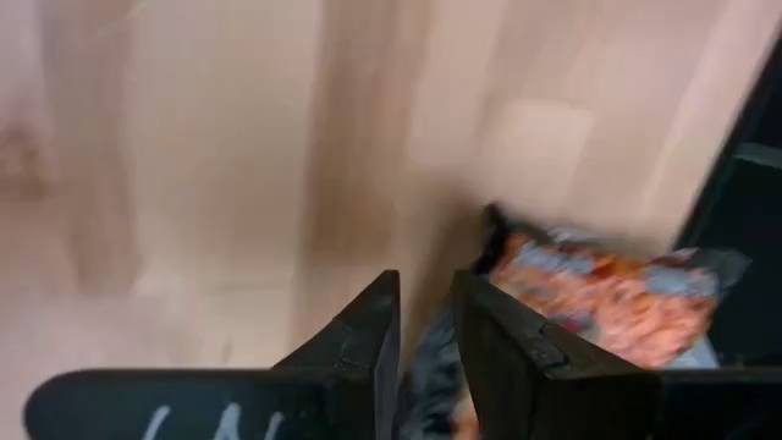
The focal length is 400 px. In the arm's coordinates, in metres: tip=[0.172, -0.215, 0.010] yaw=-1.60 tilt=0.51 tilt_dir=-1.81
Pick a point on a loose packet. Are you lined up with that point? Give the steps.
Loose packet: pixel (611, 300)
Going straight down, the gripper lands at: (409, 273)
Gap right in the image ≈ 0.064 m
Gap up in the image ≈ -0.016 m
Image right, in the arm's axes = (cos(yaw), sin(yaw)) = (cos(-1.60), sin(-1.60)) = (-0.029, -1.000)
Image up, in the arm's axes = (-sin(yaw), cos(yaw)) = (1.000, -0.029)
Move = gap right × image right + gap up × image up = 0.064 × (-0.029, -1.000) + (-0.016) × (1.000, -0.029) = (-0.018, -0.064) m
New position = tip + move = (0.172, -0.215) + (-0.018, -0.064) = (0.154, -0.279) m
Length of the move = √((-0.018)² + (-0.064)²) = 0.066 m
Lined up (within 0.02 m)? 0.066 ≥ 0.02, so no
